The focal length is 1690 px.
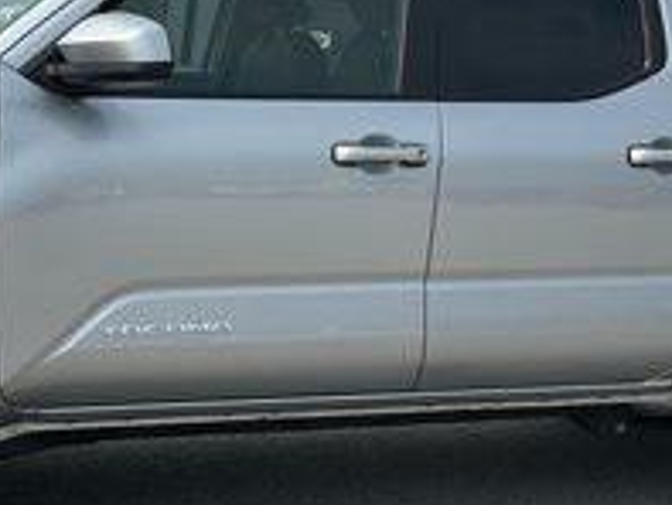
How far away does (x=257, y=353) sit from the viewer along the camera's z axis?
4.47m

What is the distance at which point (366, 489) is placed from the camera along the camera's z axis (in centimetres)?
562

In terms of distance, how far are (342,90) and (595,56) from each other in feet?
2.74

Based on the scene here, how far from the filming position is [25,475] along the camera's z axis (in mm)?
5590

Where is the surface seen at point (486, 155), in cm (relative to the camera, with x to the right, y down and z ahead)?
(41, -27, 467)

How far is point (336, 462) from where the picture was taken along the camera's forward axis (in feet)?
19.5

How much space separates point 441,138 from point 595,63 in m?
0.61

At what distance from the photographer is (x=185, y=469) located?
18.9 feet

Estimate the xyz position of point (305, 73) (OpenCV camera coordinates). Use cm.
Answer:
(-8, -48, 456)

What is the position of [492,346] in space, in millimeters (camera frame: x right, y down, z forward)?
(440, 263, 4758)

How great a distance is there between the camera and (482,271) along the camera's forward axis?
472cm

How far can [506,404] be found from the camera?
4.91 meters

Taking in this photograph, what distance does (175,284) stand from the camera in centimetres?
436

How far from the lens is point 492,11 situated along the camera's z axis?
4822 mm

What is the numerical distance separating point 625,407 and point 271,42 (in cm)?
161

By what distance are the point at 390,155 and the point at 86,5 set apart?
0.89m
